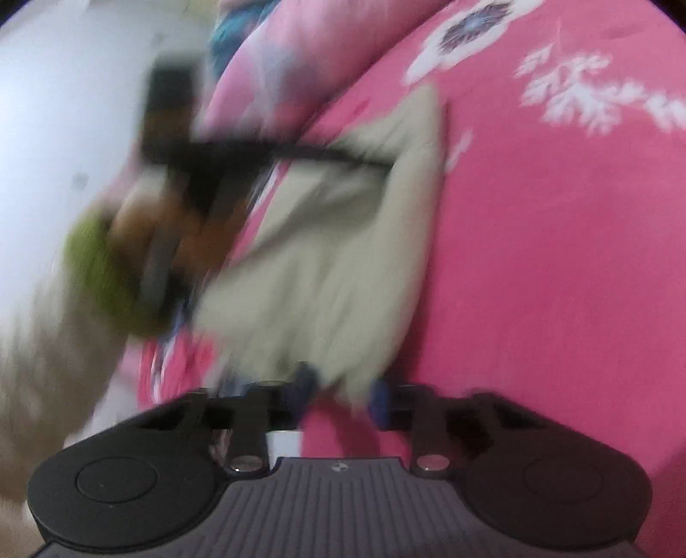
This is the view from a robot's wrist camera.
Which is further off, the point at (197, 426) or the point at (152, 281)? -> The point at (152, 281)
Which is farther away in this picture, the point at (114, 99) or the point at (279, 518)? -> The point at (114, 99)
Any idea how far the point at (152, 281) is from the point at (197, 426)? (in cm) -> Around 18.5 cm
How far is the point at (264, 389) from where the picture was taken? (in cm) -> Around 9.1 cm
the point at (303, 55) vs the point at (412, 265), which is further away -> The point at (303, 55)
